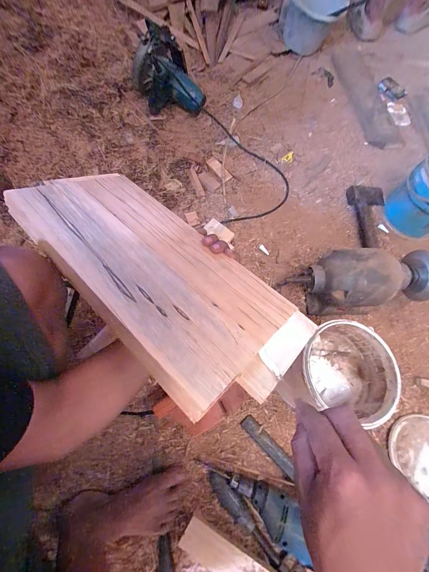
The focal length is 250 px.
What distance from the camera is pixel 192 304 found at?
0.30 meters

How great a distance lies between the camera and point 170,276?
1.079ft

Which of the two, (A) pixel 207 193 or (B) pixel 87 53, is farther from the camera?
(B) pixel 87 53

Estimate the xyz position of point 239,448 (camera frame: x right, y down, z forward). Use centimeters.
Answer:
(5.5, 35.7, 55.0)

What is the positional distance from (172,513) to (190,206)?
2.503 ft

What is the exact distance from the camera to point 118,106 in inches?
36.38

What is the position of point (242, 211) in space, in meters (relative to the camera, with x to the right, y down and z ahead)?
(0.090, -0.241, 0.809)

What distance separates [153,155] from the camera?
0.89 m

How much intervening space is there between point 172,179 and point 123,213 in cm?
49.7

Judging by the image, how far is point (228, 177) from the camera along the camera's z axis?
861mm

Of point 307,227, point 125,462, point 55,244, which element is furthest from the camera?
point 307,227

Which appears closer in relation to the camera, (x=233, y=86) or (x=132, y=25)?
(x=233, y=86)

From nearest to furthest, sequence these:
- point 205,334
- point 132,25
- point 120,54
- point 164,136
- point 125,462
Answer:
point 205,334
point 125,462
point 164,136
point 120,54
point 132,25

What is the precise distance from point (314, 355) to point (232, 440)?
0.26 metres

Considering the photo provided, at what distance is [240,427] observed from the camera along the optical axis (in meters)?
0.56

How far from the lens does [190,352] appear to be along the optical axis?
0.26 meters

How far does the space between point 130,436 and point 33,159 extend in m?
0.88

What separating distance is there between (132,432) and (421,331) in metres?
0.79

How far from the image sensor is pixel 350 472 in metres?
0.17

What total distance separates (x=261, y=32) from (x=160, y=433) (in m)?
2.07

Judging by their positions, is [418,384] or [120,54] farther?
[120,54]

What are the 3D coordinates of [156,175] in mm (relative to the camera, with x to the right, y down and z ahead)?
(-192, -369, 836)

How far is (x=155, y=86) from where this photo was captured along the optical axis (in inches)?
35.04
